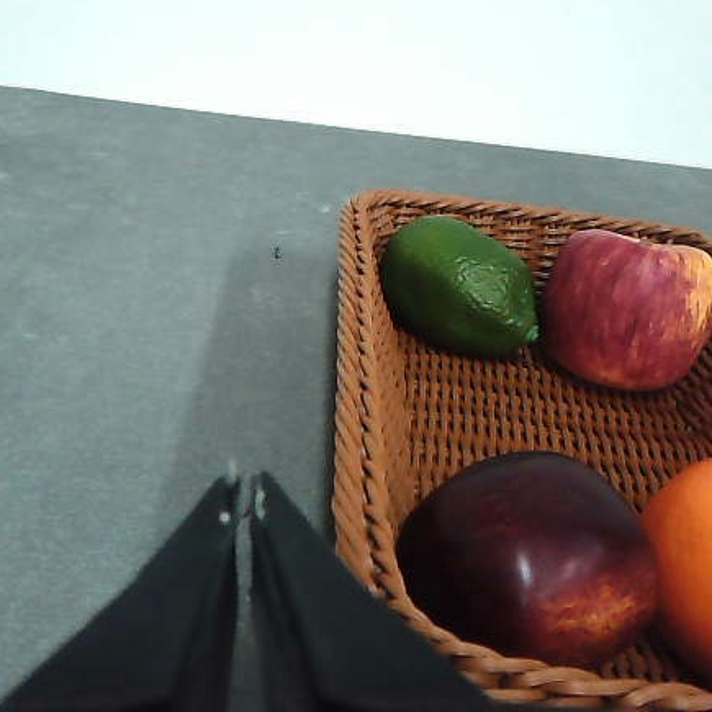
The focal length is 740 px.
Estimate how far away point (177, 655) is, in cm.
7.6
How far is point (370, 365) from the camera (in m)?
0.259
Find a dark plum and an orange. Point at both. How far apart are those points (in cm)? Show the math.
Dark plum: at (531, 557), depth ≈ 19.2 cm
Orange: at (709, 563), depth ≈ 20.4 cm
Difference across the image ≈ 5.4 cm
Depth difference = 20.4 − 19.2 = 1.2 cm
Distance = √(difference across the image² + depth difference²) = √(5.4² + 1.2²) = 5.5 cm
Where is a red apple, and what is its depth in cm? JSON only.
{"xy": [630, 305], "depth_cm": 31.7}
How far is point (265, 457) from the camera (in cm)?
31.0
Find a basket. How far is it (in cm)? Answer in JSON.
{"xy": [372, 401], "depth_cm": 24.1}
